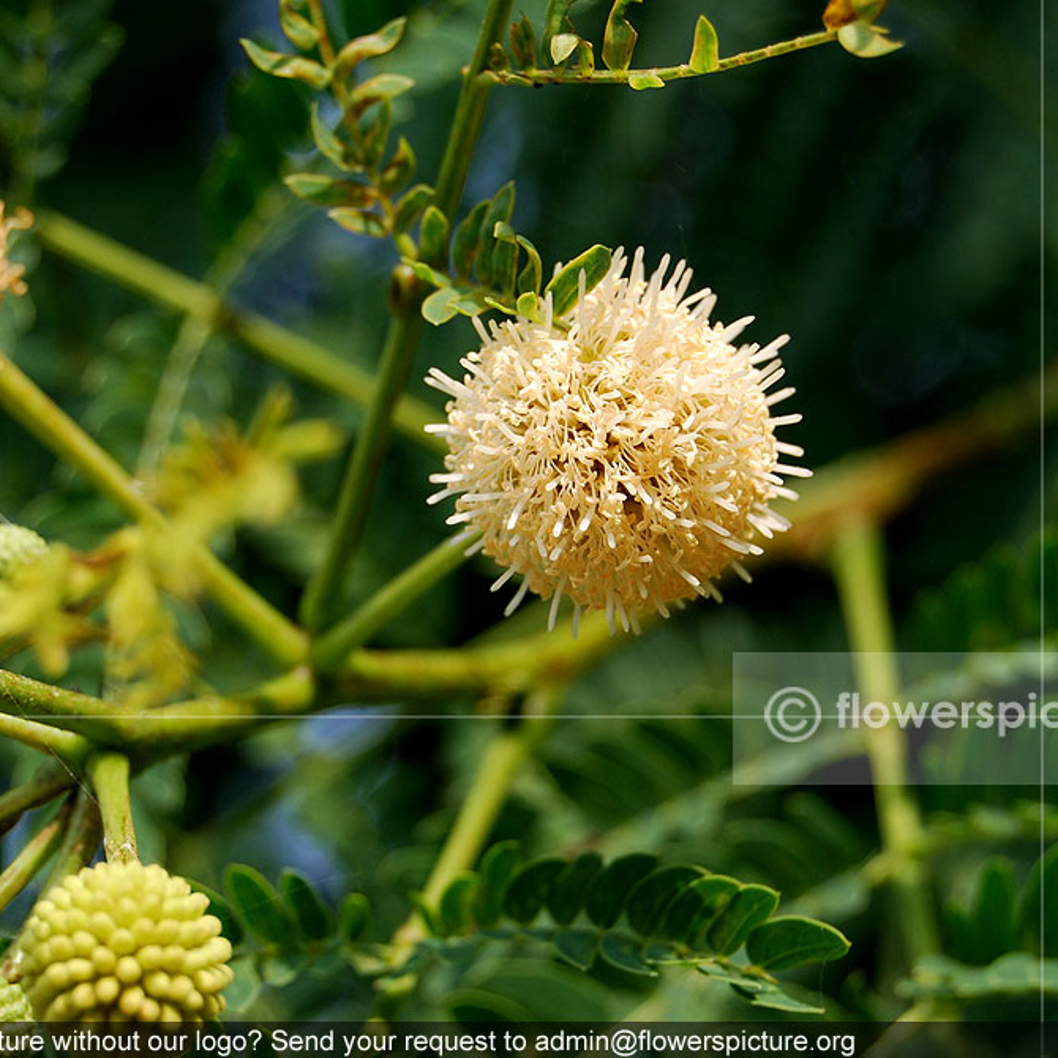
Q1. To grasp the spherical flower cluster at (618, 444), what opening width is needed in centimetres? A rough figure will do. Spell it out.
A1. two centimetres

